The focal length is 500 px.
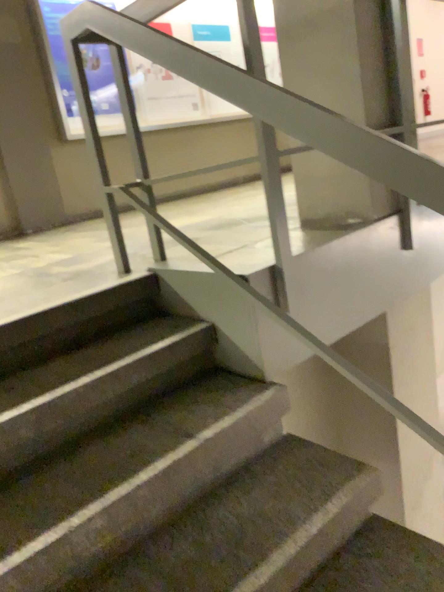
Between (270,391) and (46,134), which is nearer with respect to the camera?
(270,391)

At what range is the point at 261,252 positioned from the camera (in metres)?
1.81

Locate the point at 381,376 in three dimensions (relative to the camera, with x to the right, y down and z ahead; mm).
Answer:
(682, 371, 2109)

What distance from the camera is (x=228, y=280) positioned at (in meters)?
1.52

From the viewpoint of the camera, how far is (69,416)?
133 cm

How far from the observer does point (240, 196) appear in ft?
12.2

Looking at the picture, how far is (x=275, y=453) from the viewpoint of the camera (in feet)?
4.80

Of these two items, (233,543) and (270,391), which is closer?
(233,543)

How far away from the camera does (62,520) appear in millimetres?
1057

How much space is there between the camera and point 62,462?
126cm

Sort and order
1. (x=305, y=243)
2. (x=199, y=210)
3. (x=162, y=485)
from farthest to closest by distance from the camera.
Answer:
1. (x=199, y=210)
2. (x=305, y=243)
3. (x=162, y=485)

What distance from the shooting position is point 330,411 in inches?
90.4

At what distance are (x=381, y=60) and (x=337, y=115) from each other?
959 mm

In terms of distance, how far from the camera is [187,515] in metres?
1.25

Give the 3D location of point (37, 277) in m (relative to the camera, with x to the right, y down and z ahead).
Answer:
(-0.78, -0.05, 2.10)

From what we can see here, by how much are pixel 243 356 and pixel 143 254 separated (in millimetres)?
1071

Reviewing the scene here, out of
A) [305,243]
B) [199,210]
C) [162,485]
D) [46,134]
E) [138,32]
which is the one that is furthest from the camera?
[46,134]

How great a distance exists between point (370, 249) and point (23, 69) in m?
3.82

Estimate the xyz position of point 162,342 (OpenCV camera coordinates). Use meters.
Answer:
(-0.18, 0.16, 1.53)

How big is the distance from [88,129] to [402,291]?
1.36 metres

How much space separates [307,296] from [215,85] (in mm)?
713

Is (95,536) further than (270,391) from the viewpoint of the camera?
No

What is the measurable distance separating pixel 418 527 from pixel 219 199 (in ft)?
8.00
